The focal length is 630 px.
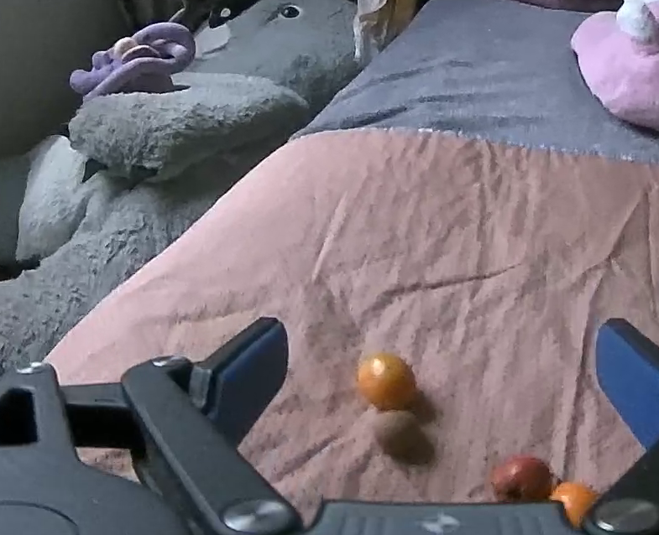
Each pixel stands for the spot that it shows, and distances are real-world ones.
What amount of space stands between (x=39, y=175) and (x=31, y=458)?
3.384ft

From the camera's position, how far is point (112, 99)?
0.938m

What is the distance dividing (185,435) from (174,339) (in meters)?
0.343

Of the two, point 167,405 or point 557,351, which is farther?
point 557,351

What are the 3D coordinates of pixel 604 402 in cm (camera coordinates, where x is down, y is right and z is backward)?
(9.1, 17.1, -36.9)

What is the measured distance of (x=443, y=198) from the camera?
1.834ft

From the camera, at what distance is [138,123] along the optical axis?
898mm

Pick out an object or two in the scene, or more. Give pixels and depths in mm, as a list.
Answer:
- bed (445, 228): 522 mm

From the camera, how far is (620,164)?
0.596 meters

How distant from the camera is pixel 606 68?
68.8cm

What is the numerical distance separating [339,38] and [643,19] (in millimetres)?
815

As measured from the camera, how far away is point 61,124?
1348 millimetres

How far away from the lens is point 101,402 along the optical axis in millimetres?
103

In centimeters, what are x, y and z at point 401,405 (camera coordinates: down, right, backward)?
(8.4, 4.2, -37.4)

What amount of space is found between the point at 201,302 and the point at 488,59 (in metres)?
0.657

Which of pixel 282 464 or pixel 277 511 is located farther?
pixel 282 464

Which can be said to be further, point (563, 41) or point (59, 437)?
point (563, 41)

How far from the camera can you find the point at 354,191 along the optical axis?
56.2cm
